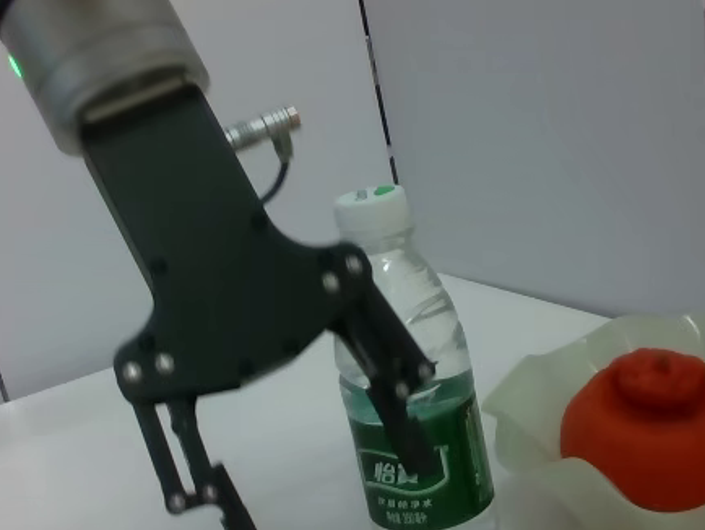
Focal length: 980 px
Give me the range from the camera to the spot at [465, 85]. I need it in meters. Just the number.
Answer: 0.820
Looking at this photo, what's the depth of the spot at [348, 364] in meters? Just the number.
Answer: 0.429
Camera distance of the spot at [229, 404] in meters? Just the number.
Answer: 0.720
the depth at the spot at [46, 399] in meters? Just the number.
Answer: 0.816
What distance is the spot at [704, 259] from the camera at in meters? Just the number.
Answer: 0.638
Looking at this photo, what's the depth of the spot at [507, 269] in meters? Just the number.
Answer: 0.844
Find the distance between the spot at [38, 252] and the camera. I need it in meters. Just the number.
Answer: 0.849
